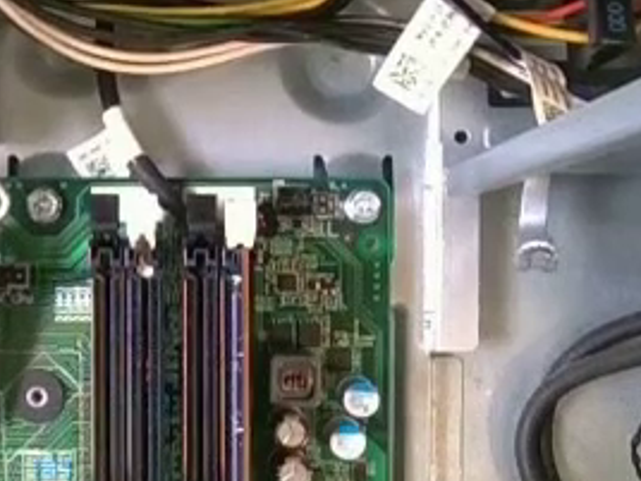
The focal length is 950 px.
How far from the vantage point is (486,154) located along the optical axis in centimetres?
19.0

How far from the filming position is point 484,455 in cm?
23.6

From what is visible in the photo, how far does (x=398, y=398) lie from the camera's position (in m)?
0.23

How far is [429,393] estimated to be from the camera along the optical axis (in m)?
0.23

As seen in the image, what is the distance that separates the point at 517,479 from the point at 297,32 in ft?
0.39

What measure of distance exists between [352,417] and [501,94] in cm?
8.2

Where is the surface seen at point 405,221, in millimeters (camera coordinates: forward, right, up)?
(230, 19, 4)

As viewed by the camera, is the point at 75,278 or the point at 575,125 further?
the point at 75,278

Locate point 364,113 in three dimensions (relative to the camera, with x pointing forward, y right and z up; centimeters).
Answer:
(23.2, 1.0, 3.0)

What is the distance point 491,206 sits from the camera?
0.780 ft

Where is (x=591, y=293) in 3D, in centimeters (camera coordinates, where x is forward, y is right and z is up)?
(24.1, 6.5, -1.3)

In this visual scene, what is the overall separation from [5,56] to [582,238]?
14.5 cm

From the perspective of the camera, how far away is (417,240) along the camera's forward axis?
0.757 feet

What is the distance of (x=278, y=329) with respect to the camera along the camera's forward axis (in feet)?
0.70

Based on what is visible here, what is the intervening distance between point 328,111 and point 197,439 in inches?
3.30

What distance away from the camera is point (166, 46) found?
216 millimetres

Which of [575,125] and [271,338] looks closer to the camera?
[575,125]

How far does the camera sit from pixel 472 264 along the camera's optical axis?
0.23 m

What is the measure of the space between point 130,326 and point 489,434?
9.3 centimetres

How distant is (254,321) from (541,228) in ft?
0.22
